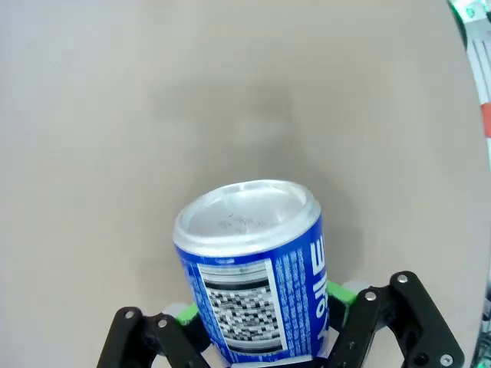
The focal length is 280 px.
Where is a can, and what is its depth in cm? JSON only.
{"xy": [249, 241], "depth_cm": 8.8}
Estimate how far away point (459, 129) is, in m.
0.164
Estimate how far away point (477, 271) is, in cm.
18.2
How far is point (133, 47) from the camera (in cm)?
14.8
